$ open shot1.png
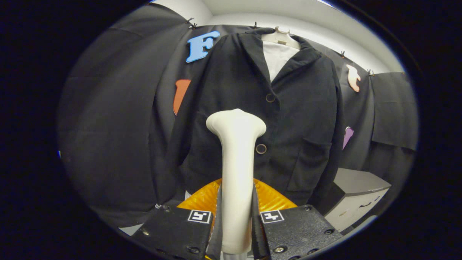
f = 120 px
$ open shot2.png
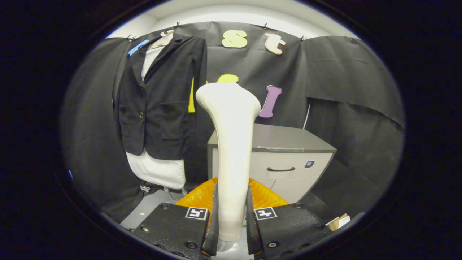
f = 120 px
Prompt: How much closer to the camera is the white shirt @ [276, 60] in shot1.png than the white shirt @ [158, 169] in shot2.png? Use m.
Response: 0.134m

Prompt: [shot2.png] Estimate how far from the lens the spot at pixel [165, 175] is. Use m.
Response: Approx. 0.409m

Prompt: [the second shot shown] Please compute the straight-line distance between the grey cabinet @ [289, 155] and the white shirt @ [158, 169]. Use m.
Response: Approx. 0.528m

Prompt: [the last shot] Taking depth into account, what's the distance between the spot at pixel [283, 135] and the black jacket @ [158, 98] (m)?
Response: Approx. 0.575m

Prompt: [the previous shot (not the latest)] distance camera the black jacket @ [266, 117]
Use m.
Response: Approx. 0.260m

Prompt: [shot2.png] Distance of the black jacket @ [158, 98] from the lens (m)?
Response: Approx. 0.345m

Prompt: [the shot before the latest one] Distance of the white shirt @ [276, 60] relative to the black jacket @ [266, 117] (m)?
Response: Approx. 0.195m

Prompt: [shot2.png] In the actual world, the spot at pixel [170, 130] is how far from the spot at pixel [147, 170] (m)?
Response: Approx. 0.268m

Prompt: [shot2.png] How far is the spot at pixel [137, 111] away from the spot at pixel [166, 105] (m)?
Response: Approx. 0.157m

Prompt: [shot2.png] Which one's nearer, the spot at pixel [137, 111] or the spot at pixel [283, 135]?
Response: The spot at pixel [137, 111]

